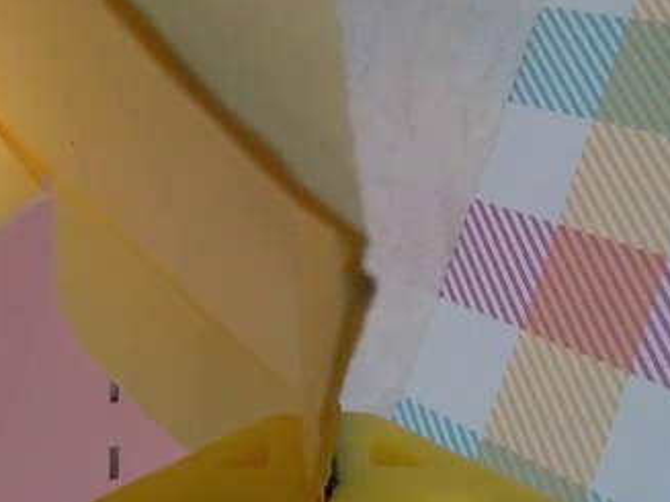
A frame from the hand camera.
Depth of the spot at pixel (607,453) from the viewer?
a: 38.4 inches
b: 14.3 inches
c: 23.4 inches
c
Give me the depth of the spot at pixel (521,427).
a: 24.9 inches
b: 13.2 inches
a
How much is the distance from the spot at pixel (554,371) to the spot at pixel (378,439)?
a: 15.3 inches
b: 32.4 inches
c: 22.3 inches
c
